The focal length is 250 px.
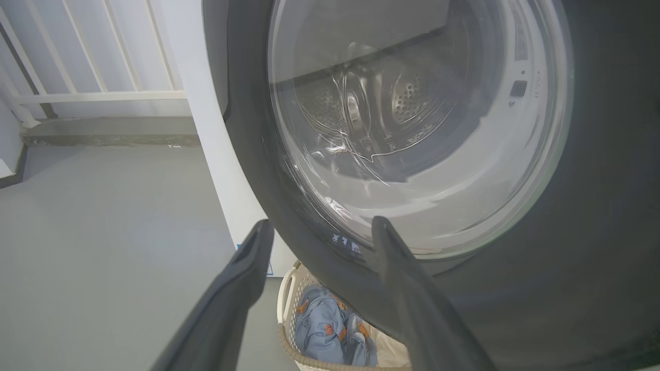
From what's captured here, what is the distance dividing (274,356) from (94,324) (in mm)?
393

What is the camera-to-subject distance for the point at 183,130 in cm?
116.9

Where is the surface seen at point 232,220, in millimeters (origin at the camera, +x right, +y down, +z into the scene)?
(-193, 82, 513)

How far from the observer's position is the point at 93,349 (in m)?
0.475

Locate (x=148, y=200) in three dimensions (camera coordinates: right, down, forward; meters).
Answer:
(-0.611, 0.070, 0.856)

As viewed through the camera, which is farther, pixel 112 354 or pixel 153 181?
pixel 153 181

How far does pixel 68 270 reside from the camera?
0.622 m

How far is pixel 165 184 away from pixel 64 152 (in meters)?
0.664

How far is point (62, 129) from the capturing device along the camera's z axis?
116.7 centimetres

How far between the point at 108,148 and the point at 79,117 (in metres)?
0.272

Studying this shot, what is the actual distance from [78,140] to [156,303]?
1.086 metres

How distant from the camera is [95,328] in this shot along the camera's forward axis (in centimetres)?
51.0

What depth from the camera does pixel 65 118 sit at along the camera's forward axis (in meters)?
1.230

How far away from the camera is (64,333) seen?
0.497 metres

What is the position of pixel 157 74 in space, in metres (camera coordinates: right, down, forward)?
(-0.745, -0.458, 1.091)

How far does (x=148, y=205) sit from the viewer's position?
83.8cm

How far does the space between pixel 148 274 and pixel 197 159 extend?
57.4 cm

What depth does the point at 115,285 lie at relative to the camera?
595 millimetres

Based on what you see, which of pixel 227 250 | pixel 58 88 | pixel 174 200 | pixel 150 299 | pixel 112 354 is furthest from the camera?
pixel 58 88

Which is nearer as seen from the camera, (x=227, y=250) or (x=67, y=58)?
(x=227, y=250)

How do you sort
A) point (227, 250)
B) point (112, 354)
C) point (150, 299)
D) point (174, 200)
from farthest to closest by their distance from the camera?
point (174, 200) > point (227, 250) > point (150, 299) > point (112, 354)

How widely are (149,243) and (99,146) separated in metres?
0.829

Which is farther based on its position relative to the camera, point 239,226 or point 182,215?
point 182,215
